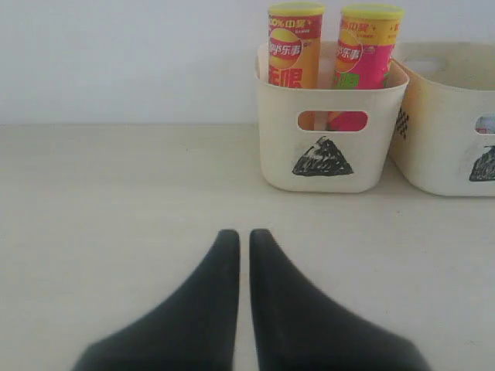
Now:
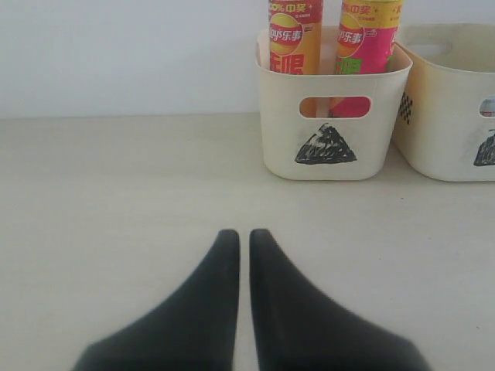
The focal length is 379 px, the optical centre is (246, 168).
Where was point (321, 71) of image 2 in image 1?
[319, 85]
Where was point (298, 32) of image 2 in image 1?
[297, 47]
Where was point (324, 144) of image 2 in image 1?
[321, 157]
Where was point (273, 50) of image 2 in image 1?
[272, 64]
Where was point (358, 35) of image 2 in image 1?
[356, 52]
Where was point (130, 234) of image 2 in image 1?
[126, 243]
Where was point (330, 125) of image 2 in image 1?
[328, 138]
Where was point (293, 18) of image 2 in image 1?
[292, 33]
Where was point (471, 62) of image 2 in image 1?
[467, 80]
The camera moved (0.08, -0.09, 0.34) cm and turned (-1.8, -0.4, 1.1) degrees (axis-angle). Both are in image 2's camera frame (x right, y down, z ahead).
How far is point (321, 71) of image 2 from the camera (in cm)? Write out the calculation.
Match in image 1: (319, 85)
Lens distortion: small
Without the rotation = (319, 85) rotated by (1.8, 0.4, -1.1) degrees = (321, 71)
Parallax in x = 321 - 321 = 0 px, too small to triangulate
Estimated depth ≈ 64.5 cm
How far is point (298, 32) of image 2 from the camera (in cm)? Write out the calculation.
Match in image 1: (297, 47)
Lens distortion: small
Without the rotation = (297, 47) rotated by (1.8, 0.4, -1.1) degrees = (298, 33)
Parallax in y = 33 - 32 = 1 px, too small to triangulate
Estimated depth ≈ 45.8 cm
